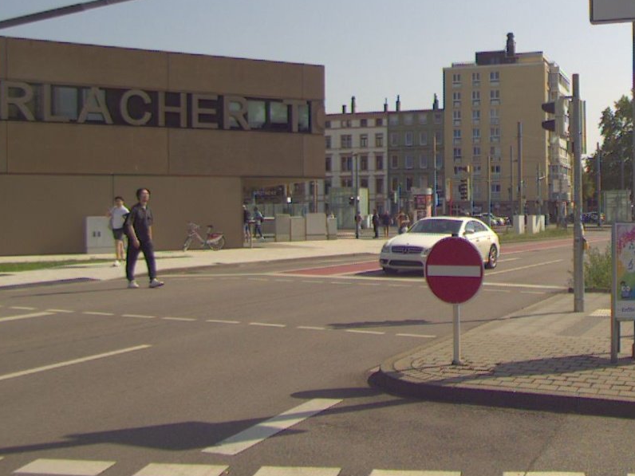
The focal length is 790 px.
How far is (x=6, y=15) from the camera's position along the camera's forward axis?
1708 centimetres

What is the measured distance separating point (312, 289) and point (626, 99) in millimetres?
8236

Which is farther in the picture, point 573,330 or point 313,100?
point 313,100

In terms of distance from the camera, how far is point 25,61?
30421 millimetres

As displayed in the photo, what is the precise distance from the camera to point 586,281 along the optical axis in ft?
46.6

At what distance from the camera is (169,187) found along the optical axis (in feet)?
106

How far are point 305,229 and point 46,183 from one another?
15627 millimetres

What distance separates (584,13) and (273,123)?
90.1ft

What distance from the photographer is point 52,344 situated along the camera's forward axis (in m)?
9.17

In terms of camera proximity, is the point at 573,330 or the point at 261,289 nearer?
the point at 573,330

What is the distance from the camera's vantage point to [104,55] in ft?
103

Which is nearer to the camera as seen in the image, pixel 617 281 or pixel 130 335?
pixel 617 281

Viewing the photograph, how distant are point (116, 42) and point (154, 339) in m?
24.3

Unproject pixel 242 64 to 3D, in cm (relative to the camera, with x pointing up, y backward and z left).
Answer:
(683, -3308, 294)

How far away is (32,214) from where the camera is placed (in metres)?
30.7

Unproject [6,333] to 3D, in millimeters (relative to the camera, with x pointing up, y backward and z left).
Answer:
(-1029, -9842, 3436)

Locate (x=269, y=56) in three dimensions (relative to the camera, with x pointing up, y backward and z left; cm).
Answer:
(730, -3350, 192)

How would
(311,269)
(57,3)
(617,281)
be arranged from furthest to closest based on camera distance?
(311,269) → (57,3) → (617,281)

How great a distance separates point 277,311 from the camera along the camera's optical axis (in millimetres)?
11470

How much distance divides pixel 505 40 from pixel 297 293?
754 centimetres

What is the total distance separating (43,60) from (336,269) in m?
17.0

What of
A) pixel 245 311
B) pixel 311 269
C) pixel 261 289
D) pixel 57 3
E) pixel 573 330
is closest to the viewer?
pixel 573 330

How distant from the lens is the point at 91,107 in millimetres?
31302
